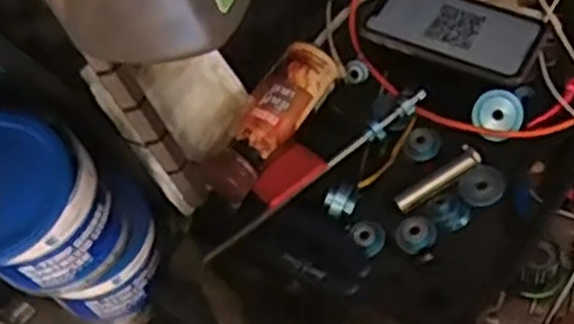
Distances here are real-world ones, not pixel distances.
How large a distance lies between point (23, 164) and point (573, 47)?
1.416 feet

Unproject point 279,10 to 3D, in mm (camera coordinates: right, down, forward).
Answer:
(-5, -133, 719)

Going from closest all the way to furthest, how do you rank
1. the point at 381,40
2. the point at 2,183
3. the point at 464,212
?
the point at 2,183, the point at 464,212, the point at 381,40

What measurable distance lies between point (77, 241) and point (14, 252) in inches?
1.56

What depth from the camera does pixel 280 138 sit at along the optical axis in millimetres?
647

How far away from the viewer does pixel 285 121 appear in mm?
649

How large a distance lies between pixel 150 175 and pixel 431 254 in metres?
0.227

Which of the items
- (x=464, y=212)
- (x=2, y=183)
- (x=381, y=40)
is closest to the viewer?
(x=2, y=183)

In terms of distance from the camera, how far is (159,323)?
2.074 feet

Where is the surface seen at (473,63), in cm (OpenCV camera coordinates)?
(15.4, -8.2, 64.5)

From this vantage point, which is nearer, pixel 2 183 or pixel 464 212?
pixel 2 183

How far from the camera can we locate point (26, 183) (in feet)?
1.776

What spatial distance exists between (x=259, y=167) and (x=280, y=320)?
12.3cm

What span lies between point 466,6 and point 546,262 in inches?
9.22

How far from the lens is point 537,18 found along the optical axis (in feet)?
2.204

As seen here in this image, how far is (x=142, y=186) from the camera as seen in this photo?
0.642 meters

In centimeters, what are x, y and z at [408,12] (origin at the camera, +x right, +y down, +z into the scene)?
(10.6, -12.9, 68.6)

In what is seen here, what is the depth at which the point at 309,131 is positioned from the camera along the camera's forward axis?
68.1cm

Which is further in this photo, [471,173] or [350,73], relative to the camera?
[350,73]

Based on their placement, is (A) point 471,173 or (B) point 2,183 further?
(A) point 471,173

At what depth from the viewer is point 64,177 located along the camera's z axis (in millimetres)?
540

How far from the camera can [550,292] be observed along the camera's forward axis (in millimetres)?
609

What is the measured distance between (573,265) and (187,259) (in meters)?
0.315
